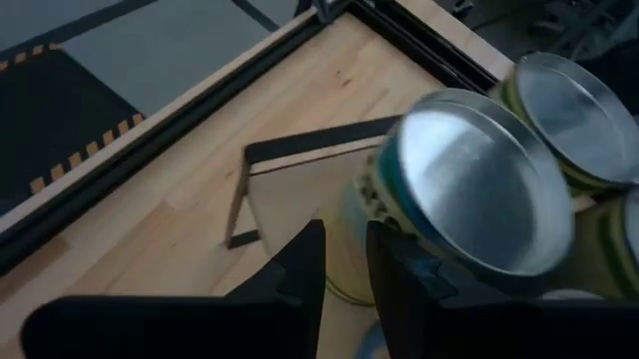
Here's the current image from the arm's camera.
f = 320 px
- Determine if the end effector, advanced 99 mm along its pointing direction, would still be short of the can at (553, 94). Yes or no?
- No.
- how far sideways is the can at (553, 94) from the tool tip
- The off-center distance of the can at (553, 94) from the gripper centerline is 9.3 cm to the right.
